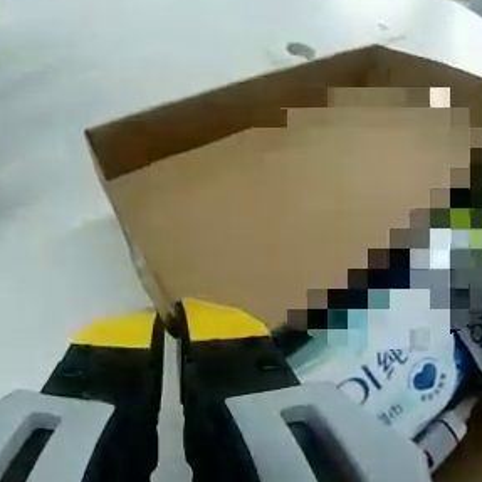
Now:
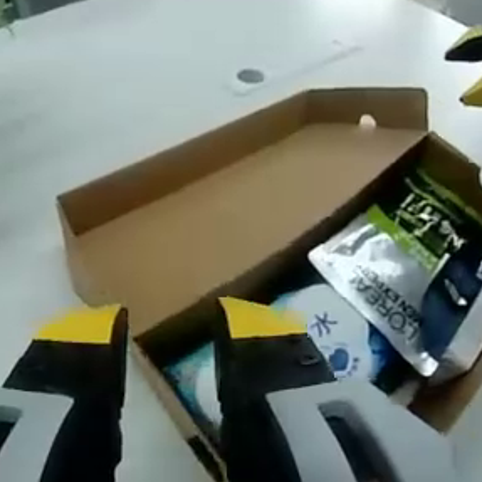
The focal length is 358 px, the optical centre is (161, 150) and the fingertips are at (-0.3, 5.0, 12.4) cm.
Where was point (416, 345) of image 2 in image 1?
out of view
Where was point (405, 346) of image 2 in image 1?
out of view
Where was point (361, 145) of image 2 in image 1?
[423, 123]
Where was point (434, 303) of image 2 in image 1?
out of view
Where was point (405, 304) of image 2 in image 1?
out of view
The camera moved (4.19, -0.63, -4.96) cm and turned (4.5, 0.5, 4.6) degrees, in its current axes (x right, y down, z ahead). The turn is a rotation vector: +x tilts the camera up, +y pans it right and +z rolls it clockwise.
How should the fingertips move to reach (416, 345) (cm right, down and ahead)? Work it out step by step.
Same point in image 1: out of view, so can't triangulate
Depth by eye ~ 14.8 cm
Right of the camera ~ 15.2 cm
Down from the camera ~ 11.6 cm
Offset = (right, down, depth) - fingertips = (15.2, 11.6, 14.8) - (-0.3, 5.0, 12.4) = (15.5, 6.6, 2.4) cm
Between the fingers? no
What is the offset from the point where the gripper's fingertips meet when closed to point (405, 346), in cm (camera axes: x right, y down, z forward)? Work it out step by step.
Same point in image 1: out of view, so can't triangulate
Depth by eye ~ 14.9 cm
Right of the camera ~ 14.4 cm
Down from the camera ~ 11.6 cm
Offset = (right, down, depth) - fingertips = (14.4, 11.6, 14.9) - (-0.3, 5.0, 12.4) = (14.7, 6.6, 2.5) cm
Between the fingers? no
